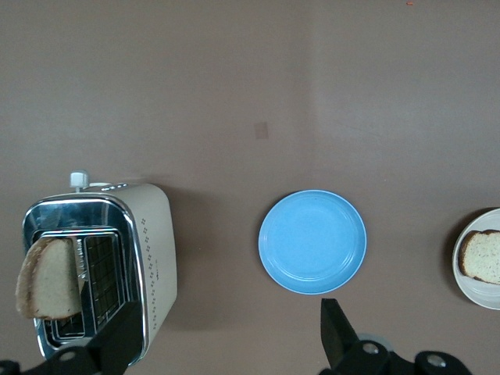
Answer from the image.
Input: What's the along-axis gap between the gripper tips and the blue plate at (x=313, y=232)? A rough figure will do.
Output: 402 mm
Input: quick check: the blue plate at (x=313, y=232) left or right of the tool tip
Output: Right
